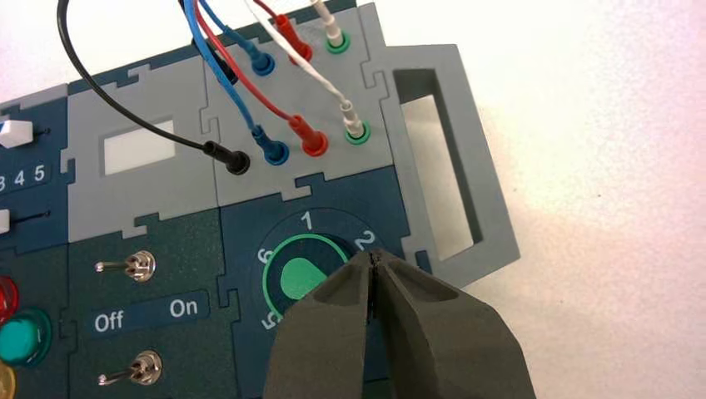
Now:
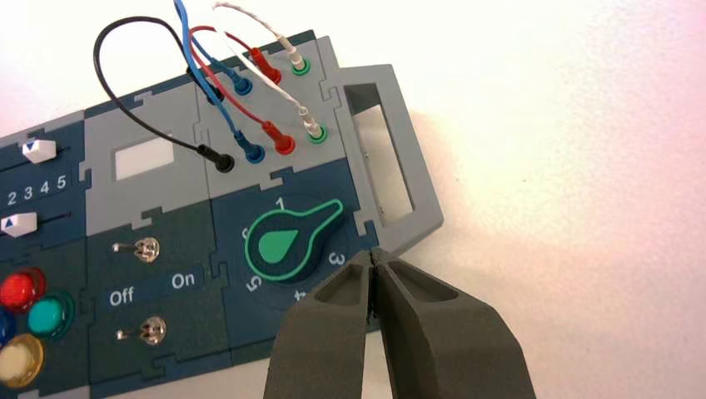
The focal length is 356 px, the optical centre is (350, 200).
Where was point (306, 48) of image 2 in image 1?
[345, 18]
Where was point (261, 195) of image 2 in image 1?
[283, 207]
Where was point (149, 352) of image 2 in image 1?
[141, 394]
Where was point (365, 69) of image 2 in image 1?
[422, 49]
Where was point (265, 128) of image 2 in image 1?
[292, 124]
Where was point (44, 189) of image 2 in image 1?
[19, 181]
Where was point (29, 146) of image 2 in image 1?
[1, 127]
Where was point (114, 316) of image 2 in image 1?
[100, 345]
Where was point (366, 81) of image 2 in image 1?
[423, 66]
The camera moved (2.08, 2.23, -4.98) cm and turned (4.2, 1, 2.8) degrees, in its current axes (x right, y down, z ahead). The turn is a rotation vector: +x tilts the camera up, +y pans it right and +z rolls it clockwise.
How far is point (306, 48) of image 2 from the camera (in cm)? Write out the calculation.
Same point in image 1: (345, 18)
Lens distortion: small
Corrected for the turn = (345, 18) rotated by (-4.2, -1, -2.8) degrees = (331, 50)
Disparity in x = 331 - 306 = 25 px
Pixels from centre = 331 - 350 = -19 px
Depth = (focal length · move right - pixels from centre · move ahead) / disparity = (356 · 2.08 - (-19) · (-4.98)) / 25 = (740.48 - 94.62) / 25 = 645.86 / 25 = 25.8 cm
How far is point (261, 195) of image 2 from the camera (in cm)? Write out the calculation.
Same point in image 1: (283, 207)
Lens distortion: small
Corrected for the turn = (283, 207) rotated by (-4.2, -1, -2.8) degrees = (277, 237)
Disparity in y = 237 - 195 = 42 px
Pixels from centre = 237 - 200 = 37 px
Depth = (focal length · move down - pixels from centre · move ahead) / disparity = (356 · 2.23 - 37 · (-4.98)) / 42 = (793.88 - (-184.26)) / 42 = 978.14 / 42 = 23.3 cm
